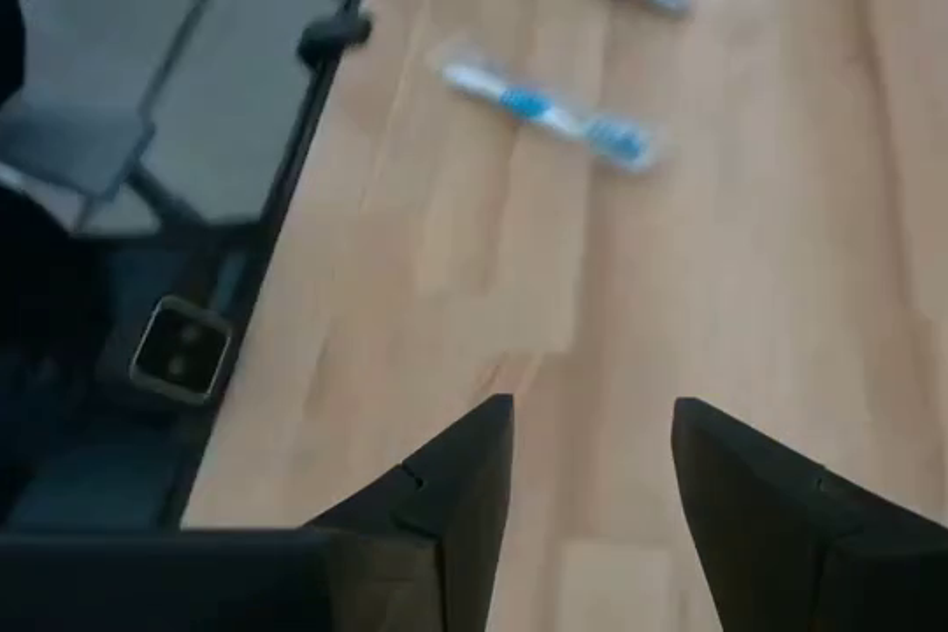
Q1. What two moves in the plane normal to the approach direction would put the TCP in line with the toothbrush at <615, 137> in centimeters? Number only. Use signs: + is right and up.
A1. [+2.1, +4.1]

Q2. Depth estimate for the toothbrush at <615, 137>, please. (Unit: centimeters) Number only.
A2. 27.7

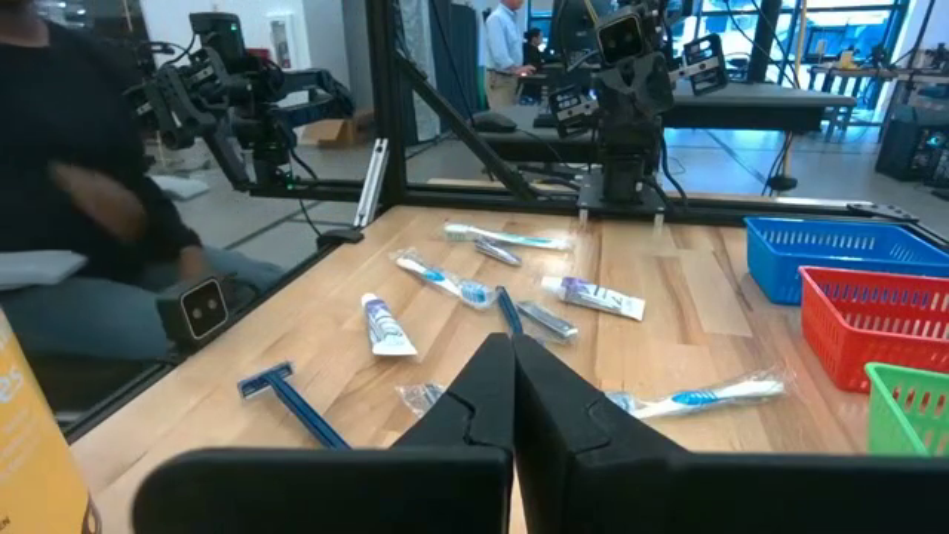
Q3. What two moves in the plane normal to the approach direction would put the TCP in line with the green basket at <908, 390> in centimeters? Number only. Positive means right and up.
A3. [+25.1, -11.2]

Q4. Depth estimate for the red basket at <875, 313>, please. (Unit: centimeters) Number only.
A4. 40.7

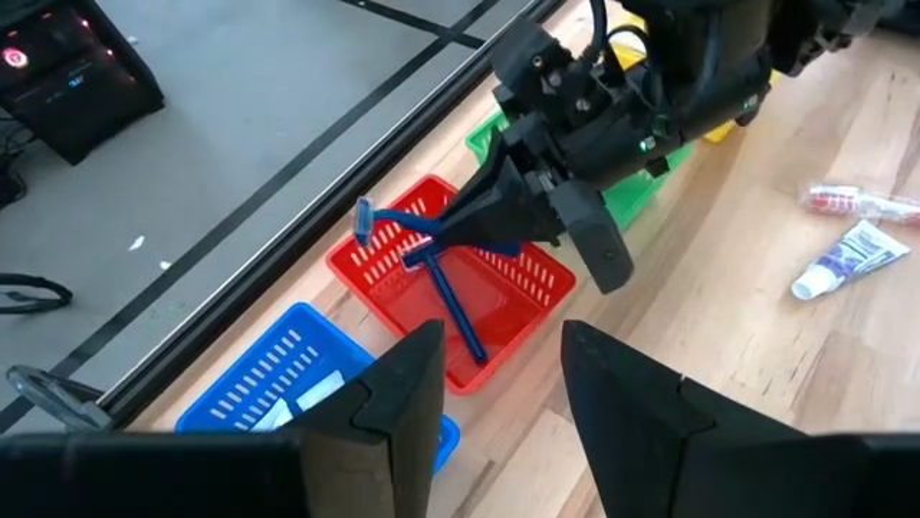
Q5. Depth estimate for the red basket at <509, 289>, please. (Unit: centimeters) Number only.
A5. 37.4

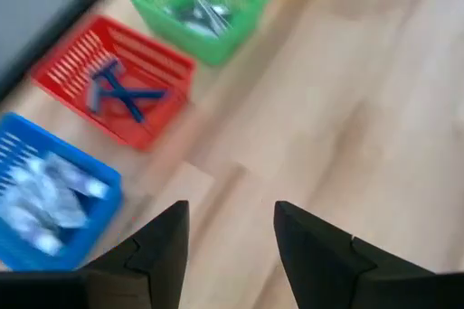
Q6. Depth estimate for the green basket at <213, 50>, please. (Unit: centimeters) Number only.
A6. 32.7

